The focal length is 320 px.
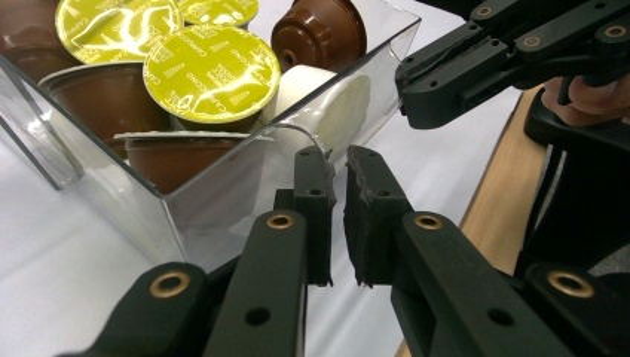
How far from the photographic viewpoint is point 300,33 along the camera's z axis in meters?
0.159

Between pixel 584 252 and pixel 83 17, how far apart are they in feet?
1.523

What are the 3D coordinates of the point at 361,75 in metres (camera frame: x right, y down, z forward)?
(0.017, -0.038, 0.120)

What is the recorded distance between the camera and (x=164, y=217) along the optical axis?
75mm

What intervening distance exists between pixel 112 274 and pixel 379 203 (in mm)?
152

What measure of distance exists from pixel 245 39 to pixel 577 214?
1.177ft

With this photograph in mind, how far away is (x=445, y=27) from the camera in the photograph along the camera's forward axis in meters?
0.355

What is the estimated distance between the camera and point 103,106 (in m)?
0.120

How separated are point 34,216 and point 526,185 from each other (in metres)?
0.334

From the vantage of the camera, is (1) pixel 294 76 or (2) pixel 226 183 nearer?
(2) pixel 226 183

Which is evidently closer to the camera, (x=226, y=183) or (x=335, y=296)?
(x=226, y=183)

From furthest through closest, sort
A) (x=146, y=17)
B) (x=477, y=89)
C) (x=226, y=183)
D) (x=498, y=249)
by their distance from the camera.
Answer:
(x=498, y=249) → (x=146, y=17) → (x=477, y=89) → (x=226, y=183)

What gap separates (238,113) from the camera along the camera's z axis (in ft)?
0.372

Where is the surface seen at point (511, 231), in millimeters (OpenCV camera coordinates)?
(140, 37, 228)

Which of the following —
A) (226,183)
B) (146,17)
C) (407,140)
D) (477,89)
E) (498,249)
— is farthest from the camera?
(407,140)

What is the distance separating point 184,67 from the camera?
0.392 feet

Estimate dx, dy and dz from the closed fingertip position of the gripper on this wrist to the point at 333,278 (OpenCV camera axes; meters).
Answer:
(0.000, 0.046, 0.057)

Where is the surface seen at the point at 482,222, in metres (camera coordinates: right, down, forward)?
(0.118, 0.031, 0.227)

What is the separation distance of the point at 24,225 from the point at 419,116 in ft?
0.672

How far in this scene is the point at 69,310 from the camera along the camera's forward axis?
0.478 feet

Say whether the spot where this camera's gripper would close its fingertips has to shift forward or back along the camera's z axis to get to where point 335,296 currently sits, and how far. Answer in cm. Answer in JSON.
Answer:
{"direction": "forward", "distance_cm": 5.1}

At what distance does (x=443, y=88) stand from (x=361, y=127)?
37 millimetres

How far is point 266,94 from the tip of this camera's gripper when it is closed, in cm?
4.9

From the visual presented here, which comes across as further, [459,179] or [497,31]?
[459,179]

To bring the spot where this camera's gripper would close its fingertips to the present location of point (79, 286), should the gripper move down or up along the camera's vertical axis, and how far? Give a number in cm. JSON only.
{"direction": "down", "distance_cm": 4.4}

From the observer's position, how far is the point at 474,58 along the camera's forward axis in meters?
0.121

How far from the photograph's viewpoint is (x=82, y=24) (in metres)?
0.139
